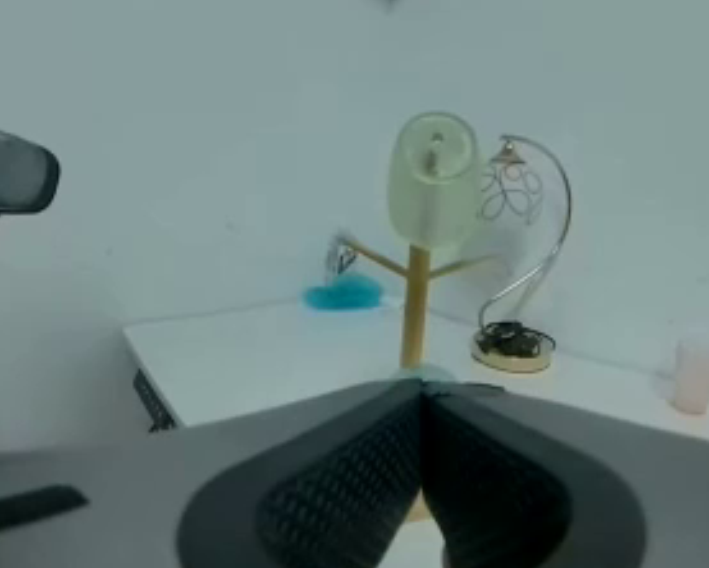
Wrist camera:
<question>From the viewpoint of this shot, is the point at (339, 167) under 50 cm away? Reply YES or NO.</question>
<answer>NO.</answer>
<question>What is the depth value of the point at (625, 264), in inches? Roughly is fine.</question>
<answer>It's roughly 23 in from the lens.</answer>
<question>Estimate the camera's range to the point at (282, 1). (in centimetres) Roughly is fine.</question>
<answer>Looks like 70 cm.</answer>
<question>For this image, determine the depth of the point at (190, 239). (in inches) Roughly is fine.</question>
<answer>29 in.</answer>
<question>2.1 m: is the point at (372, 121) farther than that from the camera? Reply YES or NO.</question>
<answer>NO.</answer>
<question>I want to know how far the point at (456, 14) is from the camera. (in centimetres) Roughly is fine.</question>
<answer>I'd say 74 cm.</answer>
